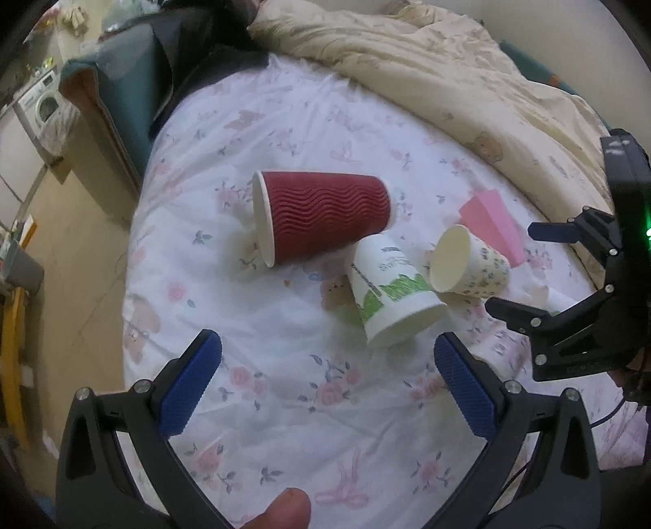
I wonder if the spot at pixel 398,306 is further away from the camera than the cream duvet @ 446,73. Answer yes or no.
no

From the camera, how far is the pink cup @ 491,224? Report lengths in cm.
I'd estimate 24.3cm.

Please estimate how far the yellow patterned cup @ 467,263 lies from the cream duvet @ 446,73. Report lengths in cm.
It comes to 49.5cm.

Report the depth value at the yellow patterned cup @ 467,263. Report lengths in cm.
Roughly 19.4cm.

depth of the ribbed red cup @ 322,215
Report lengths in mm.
Maybe 198mm.

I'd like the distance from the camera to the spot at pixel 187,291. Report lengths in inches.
It's roughly 8.1in from the lens.

